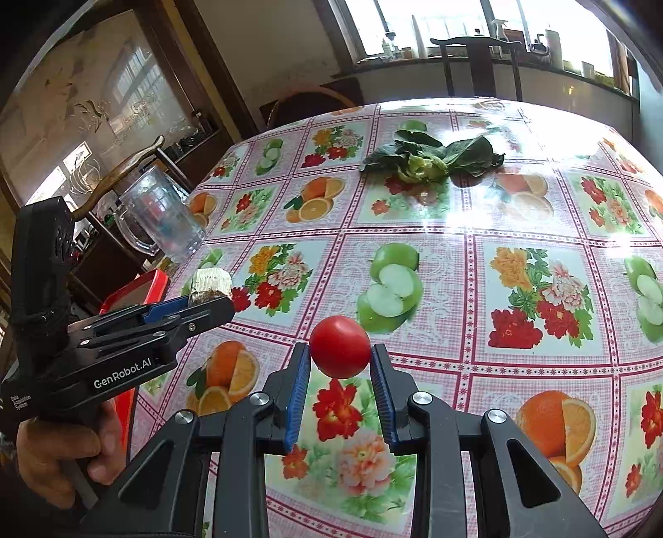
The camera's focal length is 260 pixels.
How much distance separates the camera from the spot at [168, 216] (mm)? about 304 millimetres
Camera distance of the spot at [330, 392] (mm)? about 160 millimetres
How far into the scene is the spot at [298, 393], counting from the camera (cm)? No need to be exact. about 9 centimetres
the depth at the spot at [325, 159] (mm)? about 348 millimetres
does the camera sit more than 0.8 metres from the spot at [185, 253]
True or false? false
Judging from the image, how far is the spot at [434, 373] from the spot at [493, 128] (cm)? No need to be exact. about 34 centimetres
